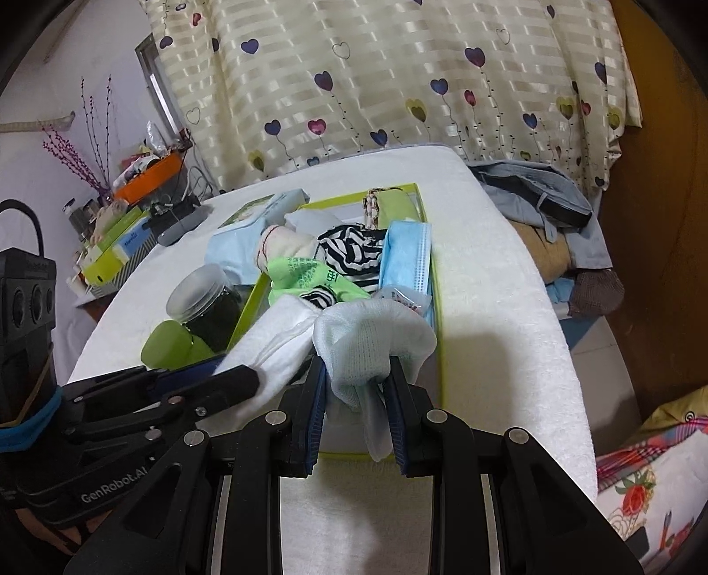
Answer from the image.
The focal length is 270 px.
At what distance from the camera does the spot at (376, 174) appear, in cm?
43.3 cm

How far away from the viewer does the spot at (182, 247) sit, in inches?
19.3 in

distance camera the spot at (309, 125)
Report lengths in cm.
65.0 cm

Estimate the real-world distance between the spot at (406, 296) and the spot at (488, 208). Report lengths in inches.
7.8 in

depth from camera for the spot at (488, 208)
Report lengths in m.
0.282 m

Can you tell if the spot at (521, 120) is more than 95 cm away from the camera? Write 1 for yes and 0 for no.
0

